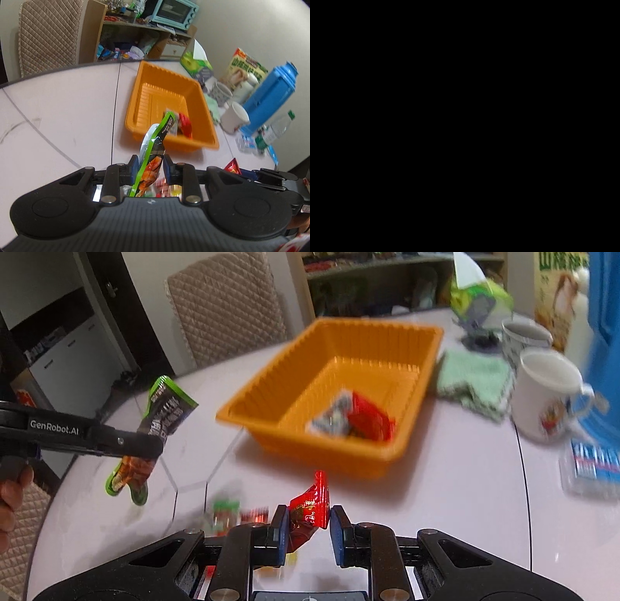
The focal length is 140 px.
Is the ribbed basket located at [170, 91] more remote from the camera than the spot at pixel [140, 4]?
No.
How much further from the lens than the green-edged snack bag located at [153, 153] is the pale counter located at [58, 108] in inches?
Approximately 5.7 inches.
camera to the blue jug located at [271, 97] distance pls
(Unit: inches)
Approximately 15.0 inches.
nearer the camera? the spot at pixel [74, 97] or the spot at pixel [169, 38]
The spot at pixel [74, 97].
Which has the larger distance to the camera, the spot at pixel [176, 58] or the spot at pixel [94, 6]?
The spot at pixel [176, 58].
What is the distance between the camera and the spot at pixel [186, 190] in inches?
Approximately 2.7 inches.
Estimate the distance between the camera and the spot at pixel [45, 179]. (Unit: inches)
Approximately 7.7 inches.
